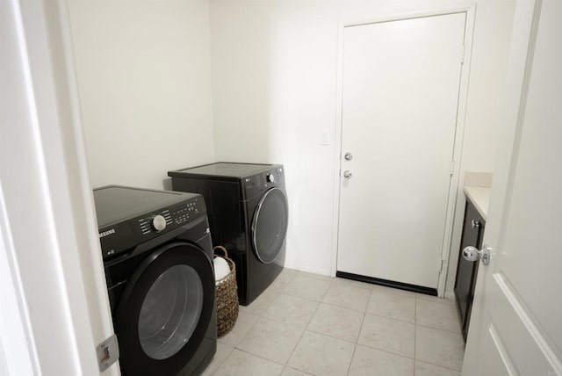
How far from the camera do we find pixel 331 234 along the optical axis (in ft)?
8.20

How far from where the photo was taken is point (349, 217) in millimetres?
2408

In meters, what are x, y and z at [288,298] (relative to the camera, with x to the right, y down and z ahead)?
(0.06, 0.84, 2.25)

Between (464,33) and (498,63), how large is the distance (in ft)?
0.93

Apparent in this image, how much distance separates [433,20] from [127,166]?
2192mm

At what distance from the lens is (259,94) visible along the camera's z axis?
97.3 inches

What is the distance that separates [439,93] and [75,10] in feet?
7.21

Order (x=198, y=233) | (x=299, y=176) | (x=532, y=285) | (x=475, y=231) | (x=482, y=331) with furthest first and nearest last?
1. (x=299, y=176)
2. (x=475, y=231)
3. (x=198, y=233)
4. (x=482, y=331)
5. (x=532, y=285)

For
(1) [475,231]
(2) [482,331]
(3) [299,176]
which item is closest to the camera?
(2) [482,331]

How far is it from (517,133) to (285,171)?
73.6 inches

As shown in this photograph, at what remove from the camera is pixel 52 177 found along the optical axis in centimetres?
40

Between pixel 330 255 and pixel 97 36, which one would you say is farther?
pixel 330 255

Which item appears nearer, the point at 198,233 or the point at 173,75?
the point at 198,233

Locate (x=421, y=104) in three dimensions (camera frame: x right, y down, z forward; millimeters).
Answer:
(974, -574, 2045)

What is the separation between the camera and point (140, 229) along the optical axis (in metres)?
1.07

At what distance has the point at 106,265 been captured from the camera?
0.95 meters

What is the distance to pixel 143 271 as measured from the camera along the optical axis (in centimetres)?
105

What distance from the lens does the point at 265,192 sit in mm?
2145

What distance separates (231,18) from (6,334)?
2569mm

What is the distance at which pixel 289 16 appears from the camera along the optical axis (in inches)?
89.1

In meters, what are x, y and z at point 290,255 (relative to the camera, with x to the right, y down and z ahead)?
(0.08, 0.61, 2.70)

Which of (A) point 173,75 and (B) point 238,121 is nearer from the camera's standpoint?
(A) point 173,75

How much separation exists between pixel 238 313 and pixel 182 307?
742 millimetres
